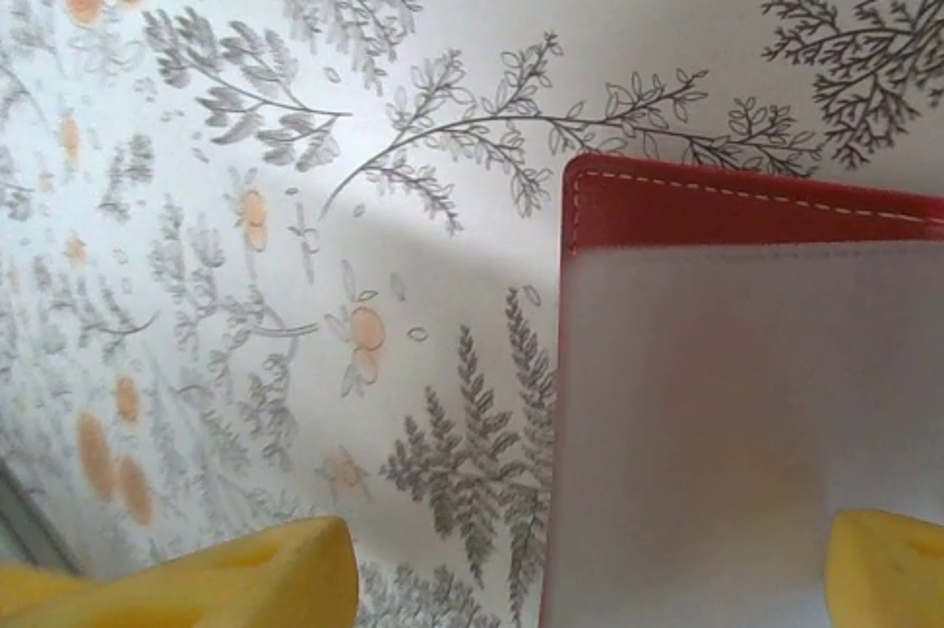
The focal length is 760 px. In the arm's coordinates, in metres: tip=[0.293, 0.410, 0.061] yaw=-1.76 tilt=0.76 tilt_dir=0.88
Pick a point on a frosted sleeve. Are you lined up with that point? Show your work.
Frosted sleeve: at (789, 456)
Going straight down, the gripper lands at: (694, 485)
Gap right in the image ≈ 0.013 m
Gap up in the image ≈ 0.007 m
Image right, in the arm's axes = (cos(yaw), sin(yaw)) = (cos(-1.76), sin(-1.76)) = (-0.188, -0.982)
Image up, in the arm's axes = (-sin(yaw), cos(yaw)) = (0.982, -0.188)
Move = gap right × image right + gap up × image up = 0.013 × (-0.188, -0.982) + 0.007 × (0.982, -0.188) = (0.004, -0.014) m
Goal = tip + move = (0.293, 0.410) + (0.004, -0.014) = (0.297, 0.396) m
Length of the move = √(0.004² + (-0.014)²) = 0.015 m
Lined up (within 0.02 m)? 0.015 < 0.02, so yes
